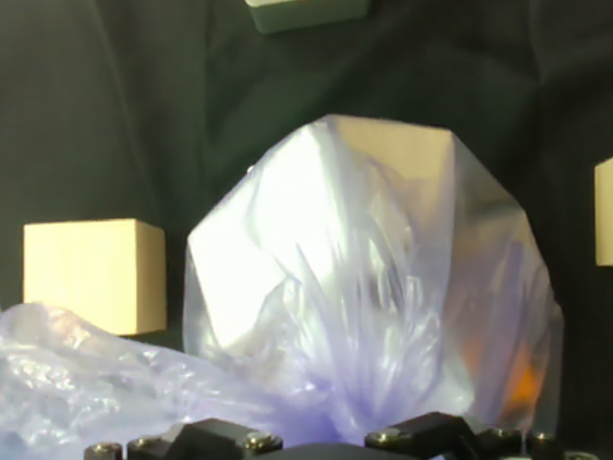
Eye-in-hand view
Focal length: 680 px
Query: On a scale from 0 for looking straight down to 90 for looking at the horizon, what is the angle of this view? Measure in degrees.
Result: 7 deg.
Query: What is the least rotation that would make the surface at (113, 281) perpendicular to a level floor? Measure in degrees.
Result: 89 deg.
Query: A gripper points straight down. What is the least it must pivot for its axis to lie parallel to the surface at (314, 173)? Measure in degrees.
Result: 55 deg.
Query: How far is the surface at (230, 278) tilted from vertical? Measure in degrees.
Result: 37 deg.
